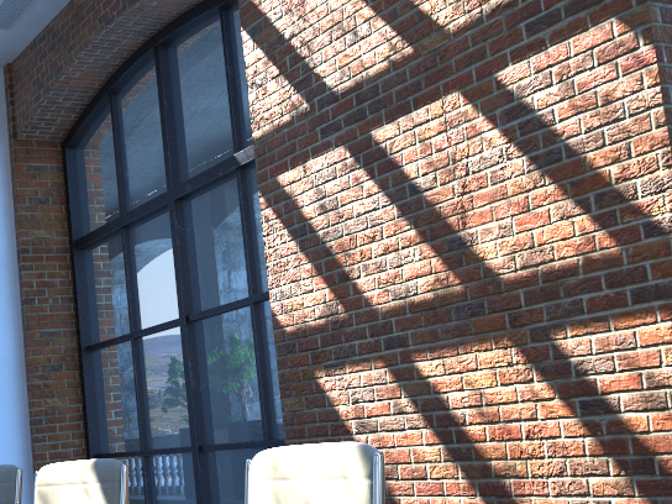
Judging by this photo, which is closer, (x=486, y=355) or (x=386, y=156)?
(x=486, y=355)

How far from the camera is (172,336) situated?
24.0ft

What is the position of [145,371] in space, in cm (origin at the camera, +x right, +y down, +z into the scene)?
(-135, 84, 767)

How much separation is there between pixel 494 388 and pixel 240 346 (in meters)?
2.77

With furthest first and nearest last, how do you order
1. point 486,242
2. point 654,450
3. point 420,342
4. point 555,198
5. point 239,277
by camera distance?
1. point 239,277
2. point 420,342
3. point 486,242
4. point 555,198
5. point 654,450

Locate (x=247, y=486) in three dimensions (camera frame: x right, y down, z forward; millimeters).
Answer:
(-216, 572, 2660)

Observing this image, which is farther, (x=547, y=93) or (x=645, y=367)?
(x=547, y=93)

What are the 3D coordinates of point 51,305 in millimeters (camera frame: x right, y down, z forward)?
(-2215, 418, 8423)

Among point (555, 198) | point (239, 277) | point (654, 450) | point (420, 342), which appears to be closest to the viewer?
point (654, 450)

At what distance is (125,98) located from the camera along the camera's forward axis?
7.89 metres

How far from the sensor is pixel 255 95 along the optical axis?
542cm

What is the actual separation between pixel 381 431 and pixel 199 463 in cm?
258

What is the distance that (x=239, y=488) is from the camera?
658 centimetres

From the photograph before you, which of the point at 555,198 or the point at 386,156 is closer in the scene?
the point at 555,198

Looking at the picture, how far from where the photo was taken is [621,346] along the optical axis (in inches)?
139

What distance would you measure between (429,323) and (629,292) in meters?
1.00

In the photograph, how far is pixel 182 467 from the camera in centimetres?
720

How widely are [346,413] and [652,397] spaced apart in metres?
1.67

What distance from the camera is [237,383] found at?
21.6 feet

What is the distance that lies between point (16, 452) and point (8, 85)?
2.87m

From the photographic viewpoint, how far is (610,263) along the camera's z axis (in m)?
3.58

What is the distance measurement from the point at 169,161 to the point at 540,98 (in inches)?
149

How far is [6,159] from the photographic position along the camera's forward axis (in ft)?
28.0
